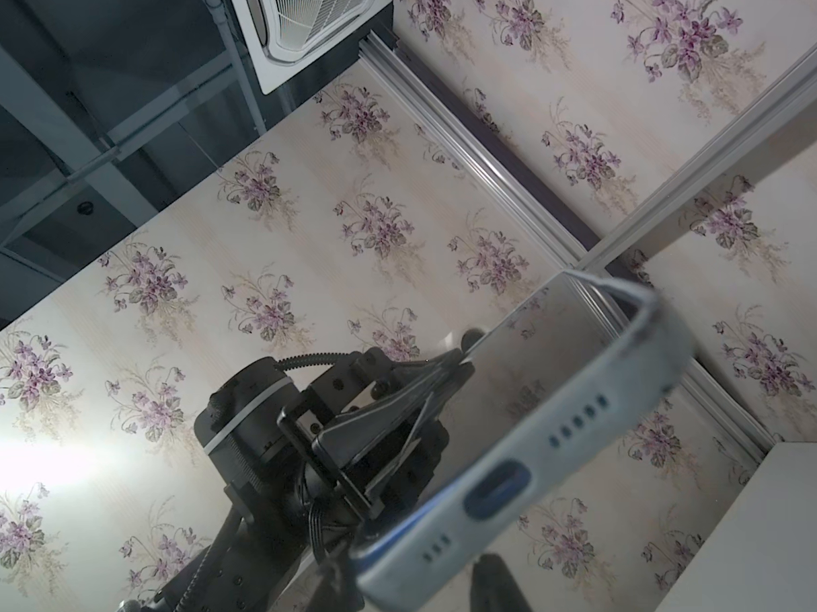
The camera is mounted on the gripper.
To aim at the pale grey-blue phone case at pixel (545, 448), where should the TCP go, across and up or down in centimeters?

2.1 cm to the right and 4.1 cm up

What distance separates the pale grey-blue phone case at pixel (545, 448) from the camera in centimeters?

6.8 cm

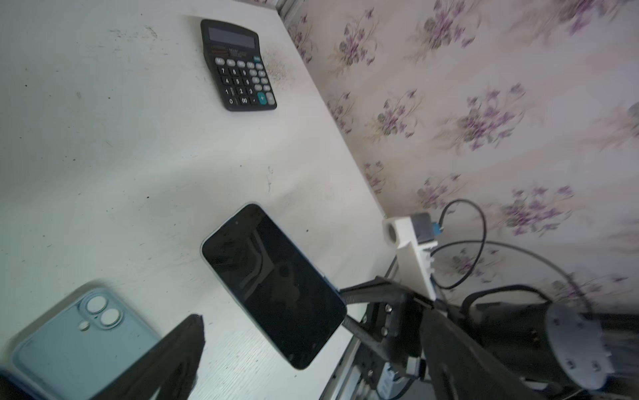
To aim at the grey flange at pixel (570, 342), where should the TCP go, across and up or down in centimeters?

20.4 cm to the right and 8.8 cm down

What distance separates the grey flange at pixel (570, 342) from the camera in centimeters?

17.8 cm

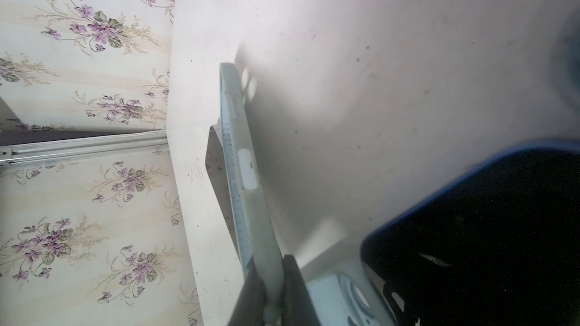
To aim at the dark phone at pixel (479, 234), where should the TCP go, across and up or down in centimeters?

5.4 cm to the right and 4.2 cm up

What distance separates the dark phone at pixel (479, 234) from the camera in centimeters?

5.6 cm

